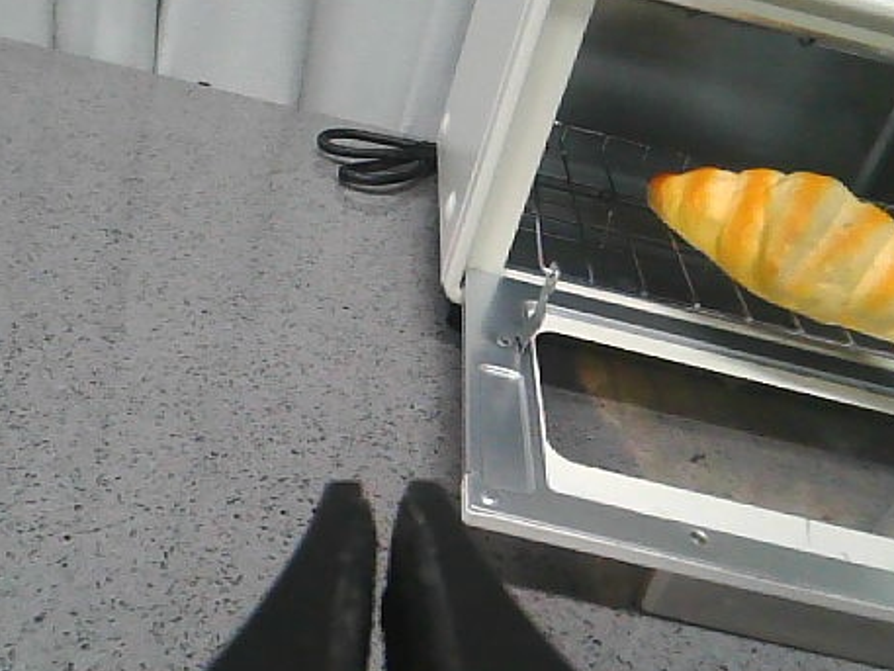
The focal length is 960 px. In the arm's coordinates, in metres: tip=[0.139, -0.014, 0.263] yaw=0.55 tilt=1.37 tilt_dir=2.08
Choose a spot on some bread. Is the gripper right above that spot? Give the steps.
Bread: at (793, 237)
Spot straight below the gripper: below the image
Offset right in the image: about 0.194 m
Offset up in the image: about 0.274 m
Image right, in the arm's axes = (cos(yaw), sin(yaw)) = (cos(0.55), sin(0.55)) = (0.853, 0.523)
Image up, in the arm's axes = (-sin(yaw), cos(yaw)) = (-0.523, 0.853)
Move = offset right * image right + offset up * image up = 0.194 * (0.853, 0.523) + 0.274 * (-0.523, 0.853) = (0.022, 0.335) m
Goal = tip + move = (0.139, -0.014) + (0.022, 0.335) = (0.161, 0.321) m
Distance to move = sqrt(0.022^2 + 0.335^2) = 0.336 m
Lined up (within 0.02 m)? 0.336 >= 0.02, so no
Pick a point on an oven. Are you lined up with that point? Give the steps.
Oven: at (799, 474)
Spot straight below the gripper: below the image
Offset right in the image: about 0.239 m
Offset up in the image: about 0.248 m
Image right, in the arm's axes = (cos(yaw), sin(yaw)) = (cos(0.55), sin(0.55)) = (0.853, 0.523)
Image up, in the arm's axes = (-sin(yaw), cos(yaw)) = (-0.523, 0.853)
Move = offset right * image right + offset up * image up = 0.239 * (0.853, 0.523) + 0.248 * (-0.523, 0.853) = (0.074, 0.337) m
Goal = tip + move = (0.139, -0.014) + (0.074, 0.337) = (0.213, 0.323) m
Distance to move = sqrt(0.074^2 + 0.337^2) = 0.345 m
Lined up (within 0.02 m)? 0.345 >= 0.02, so no
